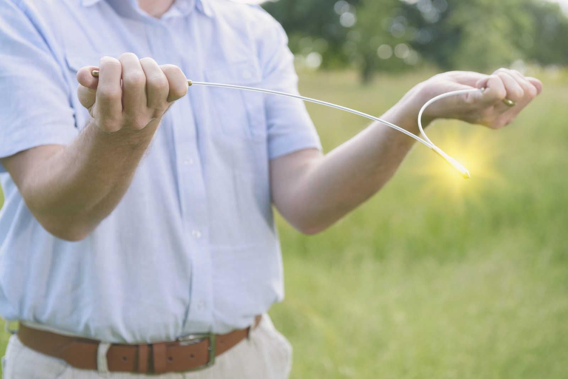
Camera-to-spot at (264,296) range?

1.34 m.

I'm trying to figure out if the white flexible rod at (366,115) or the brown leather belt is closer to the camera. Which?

The white flexible rod.

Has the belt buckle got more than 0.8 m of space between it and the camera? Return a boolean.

True

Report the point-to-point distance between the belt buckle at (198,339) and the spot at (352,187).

0.32 m.

